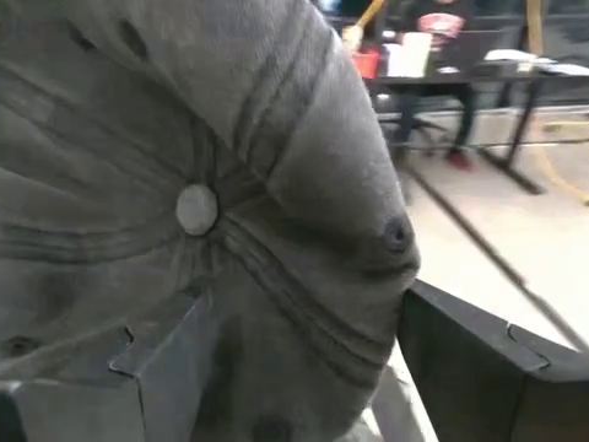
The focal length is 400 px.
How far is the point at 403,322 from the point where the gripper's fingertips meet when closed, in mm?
26

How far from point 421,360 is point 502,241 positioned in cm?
261.2

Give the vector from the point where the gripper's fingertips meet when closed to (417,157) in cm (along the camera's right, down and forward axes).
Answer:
(103.0, -55.2, 330.1)

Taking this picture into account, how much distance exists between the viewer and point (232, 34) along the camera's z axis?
3.10 inches

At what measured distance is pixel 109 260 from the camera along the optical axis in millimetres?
104

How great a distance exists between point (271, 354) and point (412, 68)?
2485 mm

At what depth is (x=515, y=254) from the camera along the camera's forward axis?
2.309 meters

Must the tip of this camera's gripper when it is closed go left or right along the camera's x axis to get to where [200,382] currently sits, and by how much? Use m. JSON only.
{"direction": "left", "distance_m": 0.025}

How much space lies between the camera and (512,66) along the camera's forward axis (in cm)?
263.4

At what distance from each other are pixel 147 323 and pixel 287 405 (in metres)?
0.050

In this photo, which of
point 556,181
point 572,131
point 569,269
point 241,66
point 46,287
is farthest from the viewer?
point 572,131

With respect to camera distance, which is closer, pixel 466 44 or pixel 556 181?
pixel 466 44

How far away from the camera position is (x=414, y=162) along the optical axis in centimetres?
331.2

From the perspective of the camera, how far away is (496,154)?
11.591ft

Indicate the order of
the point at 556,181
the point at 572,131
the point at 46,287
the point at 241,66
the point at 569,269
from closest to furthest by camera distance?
1. the point at 241,66
2. the point at 46,287
3. the point at 569,269
4. the point at 556,181
5. the point at 572,131

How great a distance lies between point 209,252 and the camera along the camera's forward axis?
0.342 feet

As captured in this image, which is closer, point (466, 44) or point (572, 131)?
point (466, 44)

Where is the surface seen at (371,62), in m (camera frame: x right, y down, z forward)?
(0.423, -0.884, 2.230)

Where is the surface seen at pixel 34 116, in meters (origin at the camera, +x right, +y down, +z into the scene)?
(-0.066, -0.027, 0.097)

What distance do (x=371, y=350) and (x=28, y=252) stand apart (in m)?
0.092

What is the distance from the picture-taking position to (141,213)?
104 millimetres

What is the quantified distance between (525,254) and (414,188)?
878 mm

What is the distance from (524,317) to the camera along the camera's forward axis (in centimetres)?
189.5

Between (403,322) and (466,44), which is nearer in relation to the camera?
(403,322)

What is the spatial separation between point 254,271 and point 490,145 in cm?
404.7

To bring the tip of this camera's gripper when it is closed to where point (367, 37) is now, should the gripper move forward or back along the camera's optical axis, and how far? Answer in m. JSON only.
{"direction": "forward", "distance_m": 2.299}

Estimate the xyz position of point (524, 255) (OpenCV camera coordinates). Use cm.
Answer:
(129.2, 19.7, 230.1)
